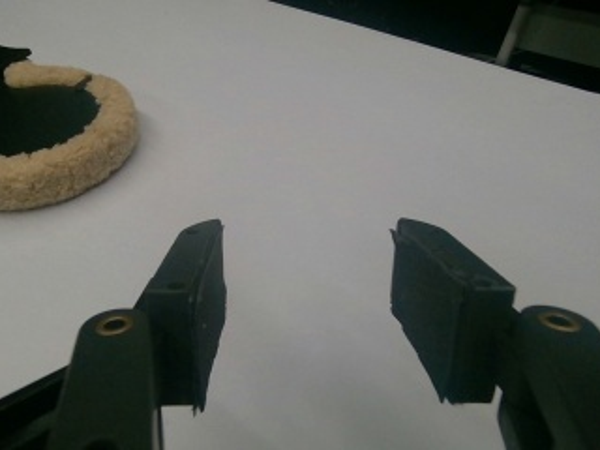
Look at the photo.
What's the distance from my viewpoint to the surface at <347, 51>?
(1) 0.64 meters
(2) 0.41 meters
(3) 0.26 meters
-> 2
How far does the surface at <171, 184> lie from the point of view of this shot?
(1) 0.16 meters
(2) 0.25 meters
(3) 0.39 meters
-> 2
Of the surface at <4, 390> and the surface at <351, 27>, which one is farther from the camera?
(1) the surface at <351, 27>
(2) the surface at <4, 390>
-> 1
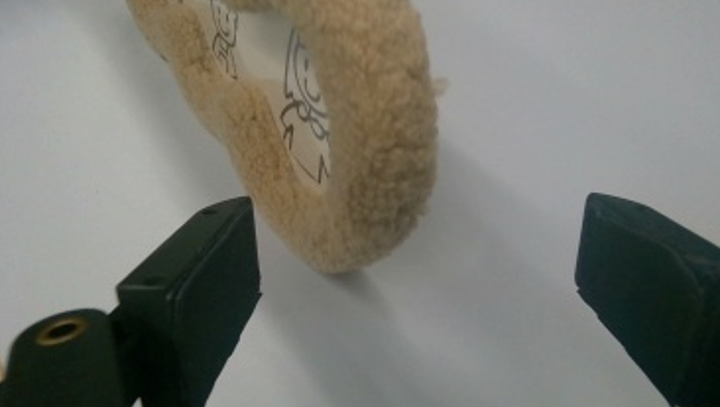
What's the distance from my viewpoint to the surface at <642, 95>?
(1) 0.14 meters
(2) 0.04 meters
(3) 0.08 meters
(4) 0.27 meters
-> 4
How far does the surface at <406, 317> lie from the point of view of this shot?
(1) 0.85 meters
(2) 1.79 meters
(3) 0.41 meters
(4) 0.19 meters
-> 4
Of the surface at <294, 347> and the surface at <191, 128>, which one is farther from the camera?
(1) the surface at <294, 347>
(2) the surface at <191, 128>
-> 2
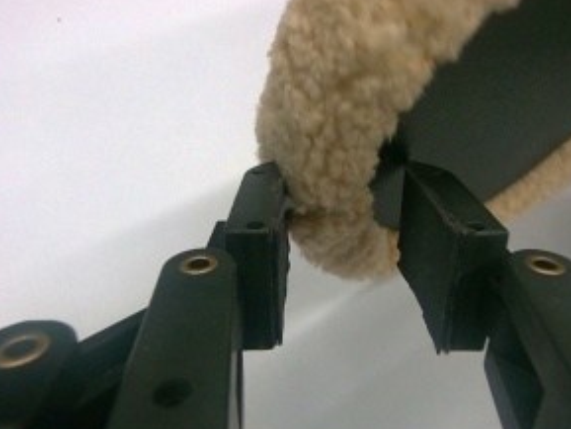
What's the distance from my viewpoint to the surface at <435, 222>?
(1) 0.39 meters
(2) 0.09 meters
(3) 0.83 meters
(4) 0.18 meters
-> 2
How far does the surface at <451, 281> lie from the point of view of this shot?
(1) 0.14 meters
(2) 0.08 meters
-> 2
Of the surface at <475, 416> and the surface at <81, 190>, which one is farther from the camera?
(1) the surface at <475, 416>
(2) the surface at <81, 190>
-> 2
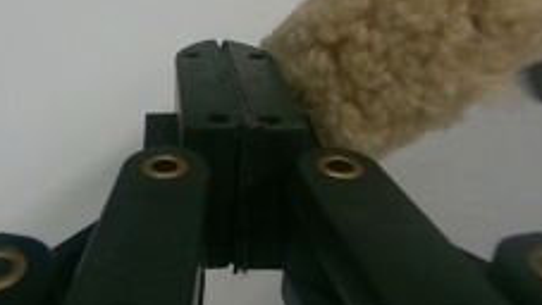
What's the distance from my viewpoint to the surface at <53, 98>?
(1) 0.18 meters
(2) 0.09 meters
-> 1
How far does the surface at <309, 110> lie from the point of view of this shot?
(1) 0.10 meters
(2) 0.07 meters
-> 1
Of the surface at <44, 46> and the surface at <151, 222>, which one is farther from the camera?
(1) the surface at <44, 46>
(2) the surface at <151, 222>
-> 1
